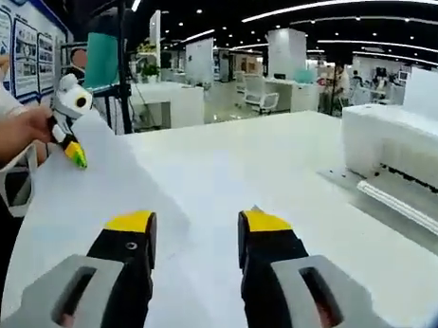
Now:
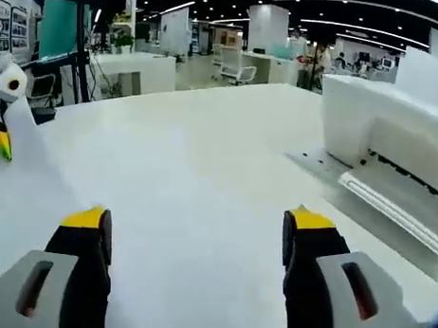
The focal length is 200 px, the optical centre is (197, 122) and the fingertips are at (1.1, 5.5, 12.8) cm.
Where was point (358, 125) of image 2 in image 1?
[371, 146]
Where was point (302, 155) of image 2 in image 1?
[329, 172]
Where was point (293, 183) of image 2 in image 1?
[321, 193]
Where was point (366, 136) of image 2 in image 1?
[378, 154]
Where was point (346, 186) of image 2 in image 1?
[363, 190]
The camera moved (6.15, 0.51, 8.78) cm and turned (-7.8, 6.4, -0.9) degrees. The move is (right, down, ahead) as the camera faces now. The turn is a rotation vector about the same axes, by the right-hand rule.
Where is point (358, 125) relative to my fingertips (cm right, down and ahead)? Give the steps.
Match in image 1: (371, 146)
Lens distortion: too large to triangulate
Depth ≈ 21.8 cm
Right of the camera ≈ 23.2 cm
Down from the camera ≈ 0.4 cm
Offset = (right, down, depth) - fingertips = (23.2, 0.4, 21.8) - (1.1, 5.5, 12.8) = (22.1, -5.1, 9.0) cm
Between the fingers? no
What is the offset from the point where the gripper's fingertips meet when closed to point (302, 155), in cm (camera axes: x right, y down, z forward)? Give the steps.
Match in image 1: (329, 172)
Lens distortion: too large to triangulate
Depth ≈ 30.8 cm
Right of the camera ≈ 18.3 cm
Down from the camera ≈ 5.8 cm
Offset = (right, down, depth) - fingertips = (18.3, 5.8, 30.8) - (1.1, 5.5, 12.8) = (17.2, 0.3, 18.0) cm
Between the fingers? no
